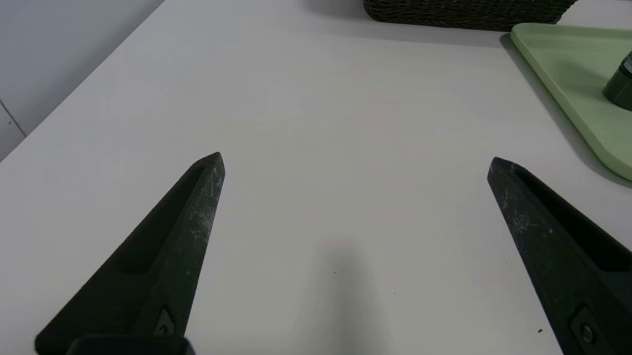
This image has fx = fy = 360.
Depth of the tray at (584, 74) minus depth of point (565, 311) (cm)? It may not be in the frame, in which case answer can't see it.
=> 27.7 cm
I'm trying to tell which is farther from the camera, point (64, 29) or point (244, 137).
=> Point (64, 29)
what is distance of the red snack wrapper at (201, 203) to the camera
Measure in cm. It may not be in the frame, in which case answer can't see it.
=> can't see it
